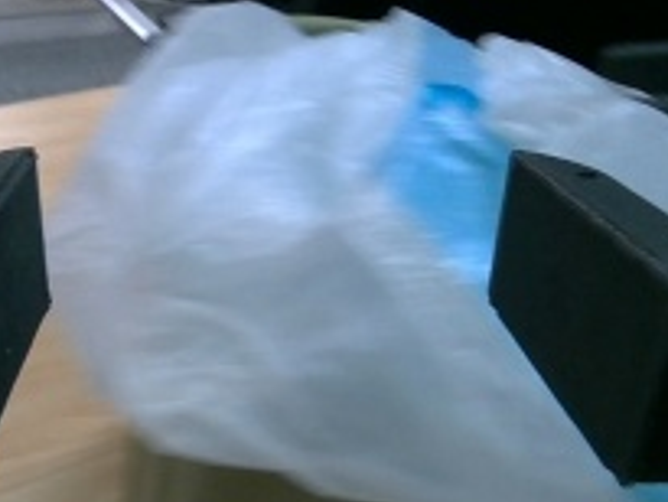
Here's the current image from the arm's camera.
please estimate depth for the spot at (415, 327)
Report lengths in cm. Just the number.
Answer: 14.9
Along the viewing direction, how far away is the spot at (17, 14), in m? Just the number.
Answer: 1.790
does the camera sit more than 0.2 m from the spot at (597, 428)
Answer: no
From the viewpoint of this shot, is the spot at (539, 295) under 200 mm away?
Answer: yes
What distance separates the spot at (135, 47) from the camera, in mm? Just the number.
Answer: 1881
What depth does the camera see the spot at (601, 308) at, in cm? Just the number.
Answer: 9.2
